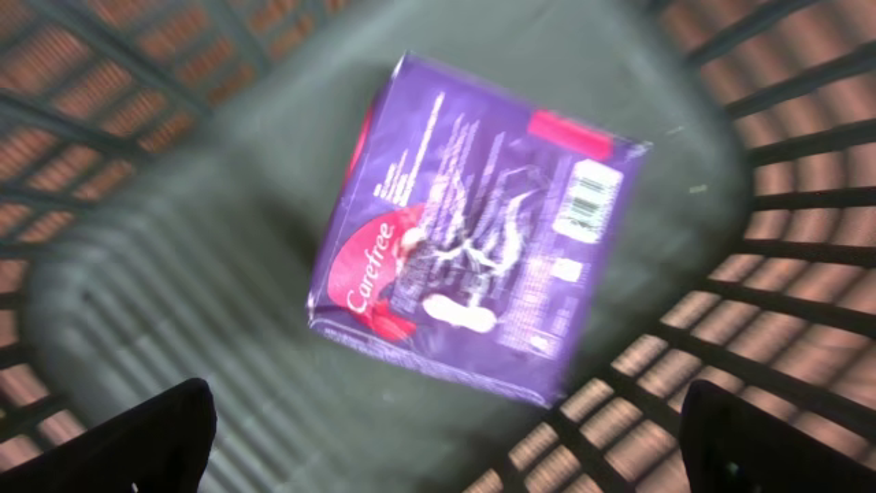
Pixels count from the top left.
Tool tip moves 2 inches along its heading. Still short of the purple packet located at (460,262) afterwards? yes
